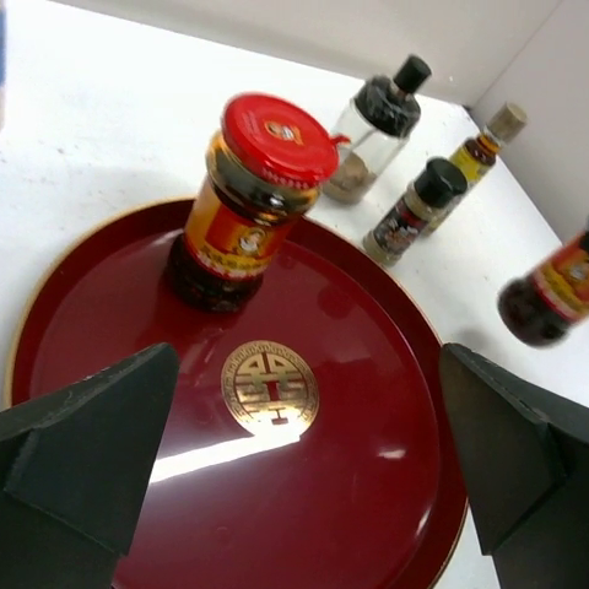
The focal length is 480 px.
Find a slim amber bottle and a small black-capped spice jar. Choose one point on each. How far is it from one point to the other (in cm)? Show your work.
Slim amber bottle: pixel (475, 156), depth ≈ 44.5 cm
Small black-capped spice jar: pixel (441, 183), depth ≈ 38.5 cm
Difference across the image ≈ 6.2 cm
Depth difference = 44.5 - 38.5 = 6.0 cm
Distance = √(difference across the image² + depth difference²) = √(6.2² + 6.0²) = 8.6 cm
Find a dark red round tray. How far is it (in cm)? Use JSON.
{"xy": [307, 473], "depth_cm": 30.1}
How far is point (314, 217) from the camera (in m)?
0.448
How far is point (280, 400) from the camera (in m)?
0.319
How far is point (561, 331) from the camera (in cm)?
38.4
